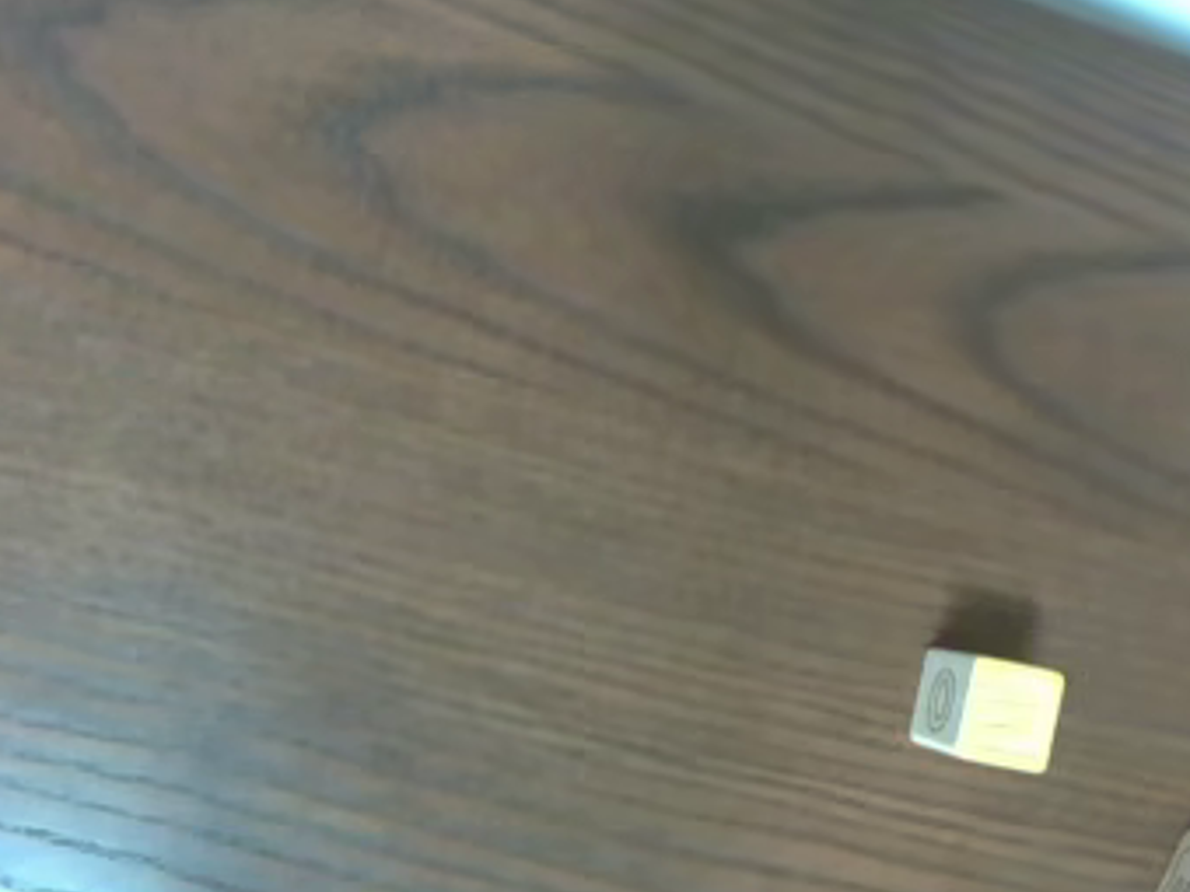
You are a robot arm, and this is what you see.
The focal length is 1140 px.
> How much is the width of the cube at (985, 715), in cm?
3.9
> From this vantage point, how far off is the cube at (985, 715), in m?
0.333
